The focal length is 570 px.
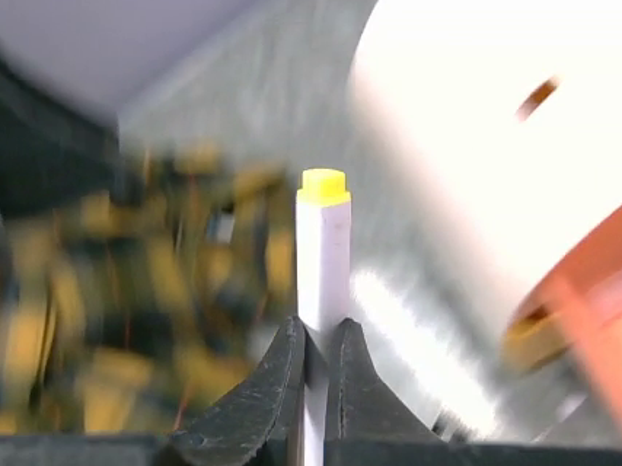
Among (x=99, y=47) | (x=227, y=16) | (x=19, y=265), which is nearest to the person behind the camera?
(x=19, y=265)

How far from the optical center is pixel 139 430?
1.401 ft

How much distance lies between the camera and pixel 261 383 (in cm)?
9.9

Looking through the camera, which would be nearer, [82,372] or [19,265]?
[82,372]

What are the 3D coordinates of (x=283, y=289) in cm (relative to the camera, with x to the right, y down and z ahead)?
(-2.2, 4.6, 46.7)

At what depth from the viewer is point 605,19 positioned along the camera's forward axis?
221 millimetres

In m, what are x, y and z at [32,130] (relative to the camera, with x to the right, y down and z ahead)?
(-0.137, -0.050, 0.292)

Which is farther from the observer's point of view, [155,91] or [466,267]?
[155,91]

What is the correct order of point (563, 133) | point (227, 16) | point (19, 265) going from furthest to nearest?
point (227, 16) > point (19, 265) > point (563, 133)

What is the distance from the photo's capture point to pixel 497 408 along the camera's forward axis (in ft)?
1.320

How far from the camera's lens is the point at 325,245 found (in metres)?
0.133

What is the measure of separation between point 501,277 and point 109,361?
330 millimetres

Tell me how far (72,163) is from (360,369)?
251 mm

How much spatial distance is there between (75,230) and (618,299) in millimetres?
411

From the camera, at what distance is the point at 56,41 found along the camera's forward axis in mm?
594

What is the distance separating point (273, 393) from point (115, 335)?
43.5 cm

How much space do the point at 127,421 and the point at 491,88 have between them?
349 millimetres

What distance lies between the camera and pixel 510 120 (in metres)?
0.234

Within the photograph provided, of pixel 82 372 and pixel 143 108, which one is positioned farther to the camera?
pixel 143 108

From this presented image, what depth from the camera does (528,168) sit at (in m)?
0.227

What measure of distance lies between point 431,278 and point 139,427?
0.253m

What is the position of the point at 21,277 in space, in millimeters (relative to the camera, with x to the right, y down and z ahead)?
(-256, 40, 517)

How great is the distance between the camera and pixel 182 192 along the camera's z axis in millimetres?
507
